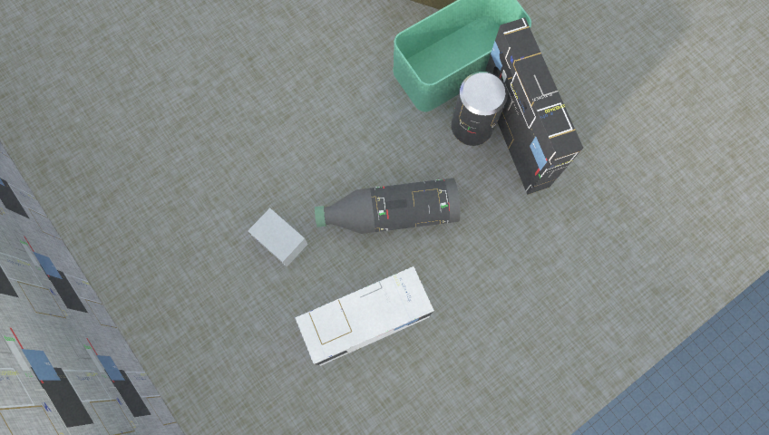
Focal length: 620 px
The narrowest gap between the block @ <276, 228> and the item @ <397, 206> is 24 millimeters.
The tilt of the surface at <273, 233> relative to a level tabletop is 0 deg.
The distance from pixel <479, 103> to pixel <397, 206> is 179 millimeters.
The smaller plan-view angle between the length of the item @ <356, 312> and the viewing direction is 66 deg.
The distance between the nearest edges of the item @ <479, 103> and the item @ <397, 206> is 70 millimeters.
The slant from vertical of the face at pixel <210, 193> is 90 deg.
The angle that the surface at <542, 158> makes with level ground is 90 deg.
